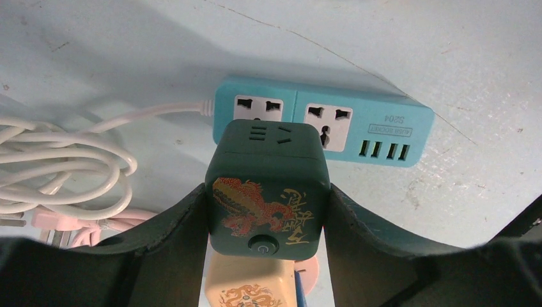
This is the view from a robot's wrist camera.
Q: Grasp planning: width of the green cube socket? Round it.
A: 5 centimeters.
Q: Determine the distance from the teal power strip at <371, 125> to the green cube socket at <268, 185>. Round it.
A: 11 centimeters.
